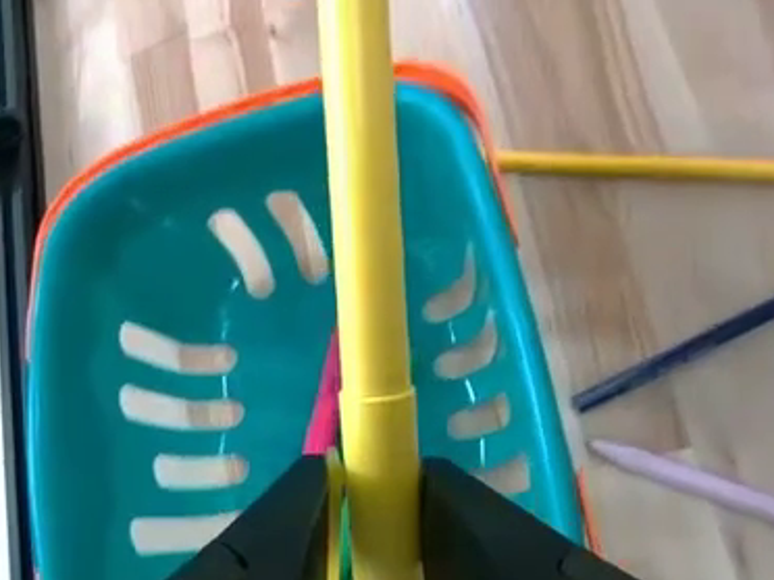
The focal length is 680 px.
Check the wrist cam and decide if the hand goes up or down to aim at the yellow stick at pixel <356, 223>. Answer in JSON.
Answer: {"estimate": "up"}
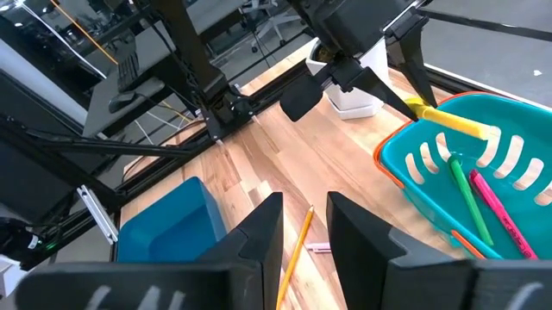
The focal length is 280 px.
Check the wrist cam and decide if the hand goes up or down to aim at the pink pen at pixel <496, 207>. Answer in JSON.
Answer: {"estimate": "down"}
